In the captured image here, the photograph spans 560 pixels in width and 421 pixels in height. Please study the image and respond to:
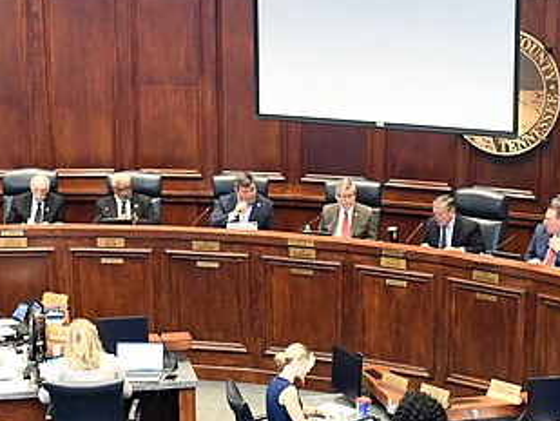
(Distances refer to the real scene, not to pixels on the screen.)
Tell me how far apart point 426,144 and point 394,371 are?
8.59 feet

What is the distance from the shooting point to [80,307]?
40.5 ft

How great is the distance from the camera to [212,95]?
45.6 feet

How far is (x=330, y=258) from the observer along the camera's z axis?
11590mm

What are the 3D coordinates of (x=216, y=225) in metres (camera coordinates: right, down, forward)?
(-0.51, 0.13, 12.51)

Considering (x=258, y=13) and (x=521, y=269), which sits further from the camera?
(x=258, y=13)

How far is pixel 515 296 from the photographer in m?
10.7

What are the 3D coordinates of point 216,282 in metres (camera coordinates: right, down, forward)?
(-0.49, 0.56, 12.05)

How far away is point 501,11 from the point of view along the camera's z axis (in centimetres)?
1148

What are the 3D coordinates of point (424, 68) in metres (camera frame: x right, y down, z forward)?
(1.12, -1.09, 11.98)

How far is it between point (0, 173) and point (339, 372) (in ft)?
18.5

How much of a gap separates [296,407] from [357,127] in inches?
177

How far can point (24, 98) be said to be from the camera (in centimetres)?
1410

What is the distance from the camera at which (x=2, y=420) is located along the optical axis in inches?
386

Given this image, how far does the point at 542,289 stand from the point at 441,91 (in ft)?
6.73

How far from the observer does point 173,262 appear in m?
12.1

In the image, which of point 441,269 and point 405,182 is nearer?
point 441,269

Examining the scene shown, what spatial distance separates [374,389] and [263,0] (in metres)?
4.35

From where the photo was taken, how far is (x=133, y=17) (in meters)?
13.9

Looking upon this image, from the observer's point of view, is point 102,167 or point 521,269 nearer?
point 521,269

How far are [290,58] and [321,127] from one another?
109cm
